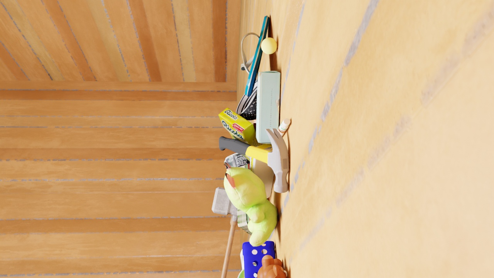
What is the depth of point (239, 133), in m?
0.98
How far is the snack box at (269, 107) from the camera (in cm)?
87.0
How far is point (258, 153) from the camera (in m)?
0.84
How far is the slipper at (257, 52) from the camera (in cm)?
97.5
